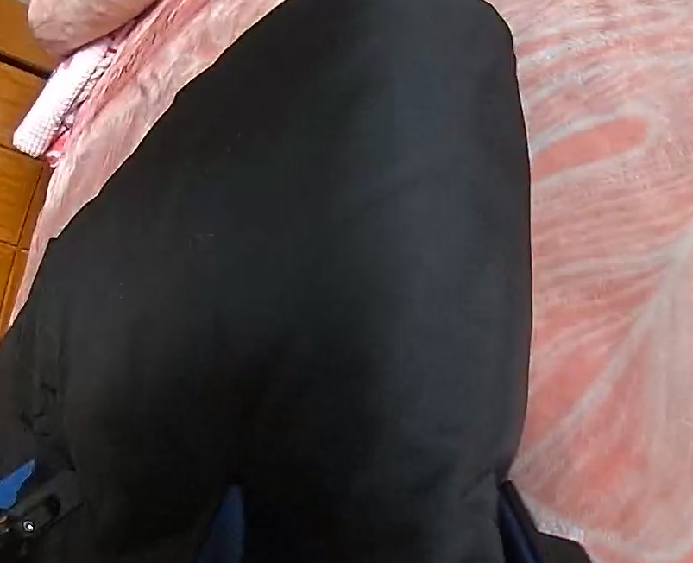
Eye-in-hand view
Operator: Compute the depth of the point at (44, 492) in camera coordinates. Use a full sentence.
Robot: The estimated depth of the point at (44, 492) from the camera is 20.2 centimetres.
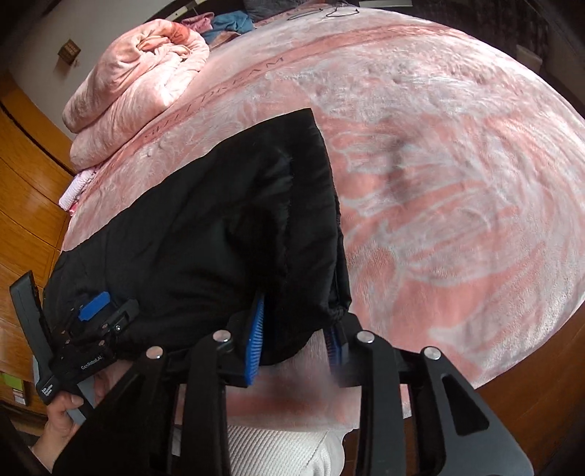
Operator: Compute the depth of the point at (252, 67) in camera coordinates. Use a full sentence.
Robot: The estimated depth of the point at (252, 67) from the camera is 38.7 centimetres.
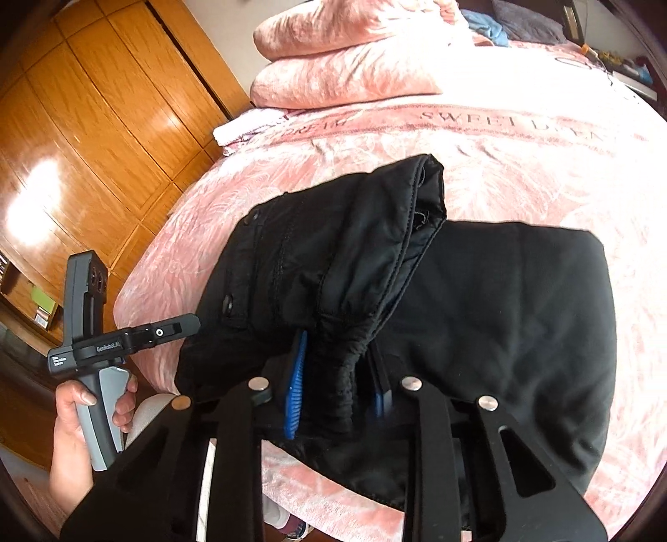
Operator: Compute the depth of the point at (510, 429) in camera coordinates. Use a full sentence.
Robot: The estimated depth of the point at (510, 429) from the camera is 5.3 centimetres.
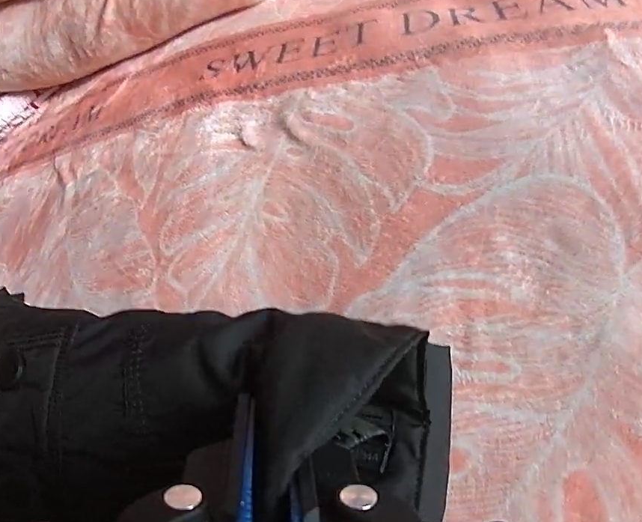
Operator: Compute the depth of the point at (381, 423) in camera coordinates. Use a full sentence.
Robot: The estimated depth of the point at (381, 423) from the camera is 12.9 centimetres.
